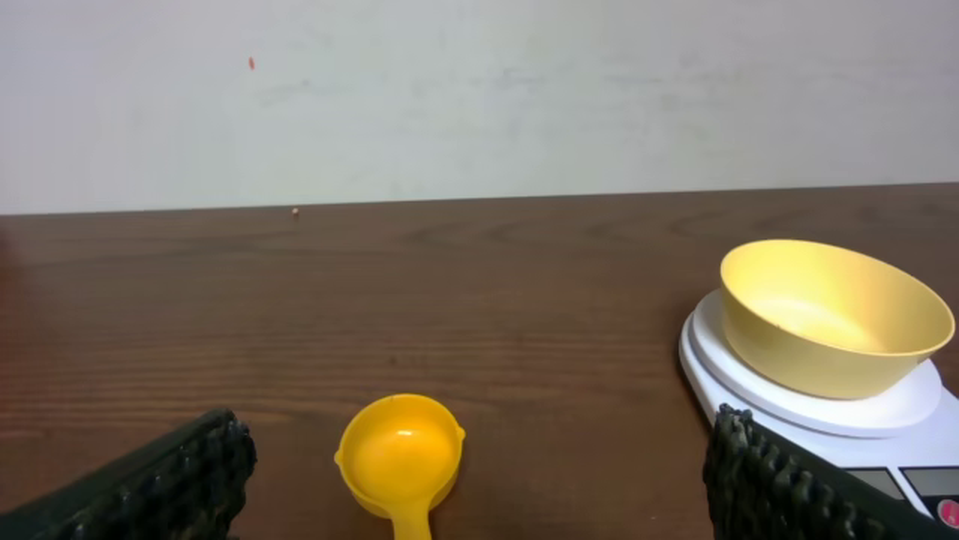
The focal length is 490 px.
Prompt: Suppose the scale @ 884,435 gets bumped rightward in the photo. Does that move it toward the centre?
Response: no

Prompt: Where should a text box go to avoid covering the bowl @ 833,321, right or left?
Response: left

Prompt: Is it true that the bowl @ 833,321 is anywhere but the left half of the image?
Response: yes

